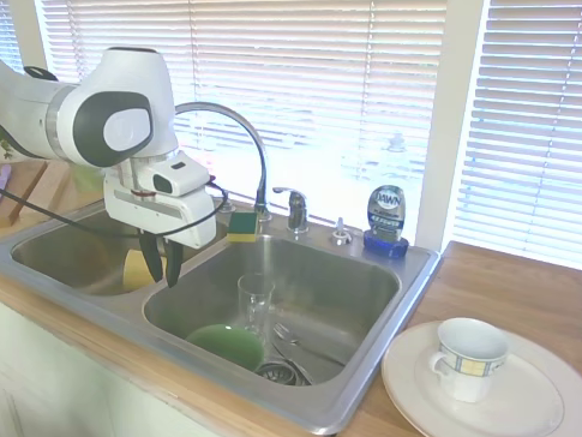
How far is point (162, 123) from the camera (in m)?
0.600
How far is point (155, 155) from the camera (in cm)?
61.1
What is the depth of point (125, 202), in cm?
70.0
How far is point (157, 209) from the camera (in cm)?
66.1
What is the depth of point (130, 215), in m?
0.705
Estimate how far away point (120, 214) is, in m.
0.719
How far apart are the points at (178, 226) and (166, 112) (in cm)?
15.2
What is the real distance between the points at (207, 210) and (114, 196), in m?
0.169
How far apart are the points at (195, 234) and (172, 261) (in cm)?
9.2
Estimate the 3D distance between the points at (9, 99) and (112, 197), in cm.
21.4
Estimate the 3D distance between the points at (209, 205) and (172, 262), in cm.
11.8
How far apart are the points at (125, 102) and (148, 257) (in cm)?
27.6
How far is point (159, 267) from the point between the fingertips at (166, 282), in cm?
2.8
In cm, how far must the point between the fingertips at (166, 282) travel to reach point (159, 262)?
3.4
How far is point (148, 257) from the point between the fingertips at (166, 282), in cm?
5.1
